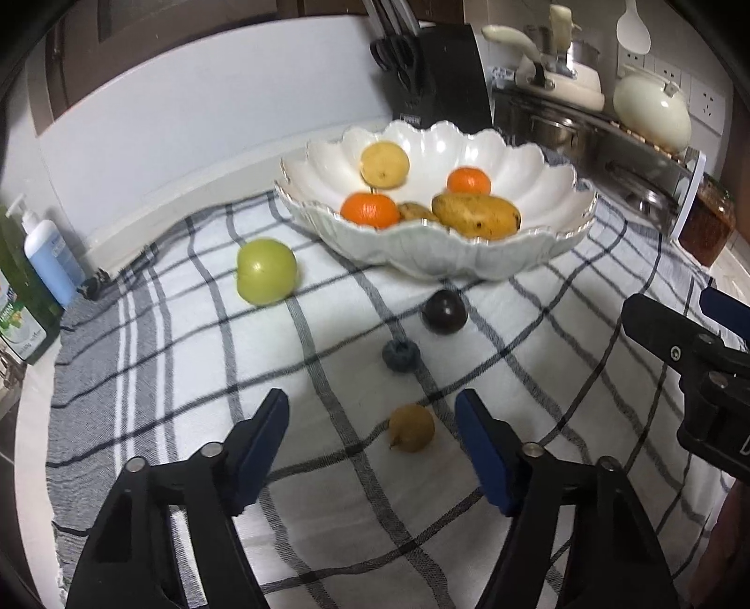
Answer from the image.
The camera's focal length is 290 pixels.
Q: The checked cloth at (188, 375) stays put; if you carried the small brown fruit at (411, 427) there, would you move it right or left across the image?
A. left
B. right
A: A.
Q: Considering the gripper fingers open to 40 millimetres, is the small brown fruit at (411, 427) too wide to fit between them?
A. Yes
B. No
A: B.
